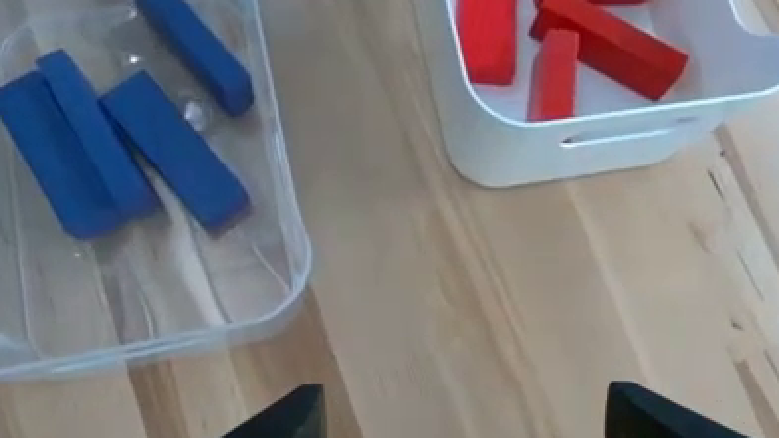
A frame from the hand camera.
To have a horizontal scan of the image reach the blue block near (209, 189) before the red block near (641, 60), should it begin at the left or right edge?
left
To move the blue block near (209, 189) onto the spot of the red block near (641, 60) by the shortest path, which way does it go in the image, left or right?
right
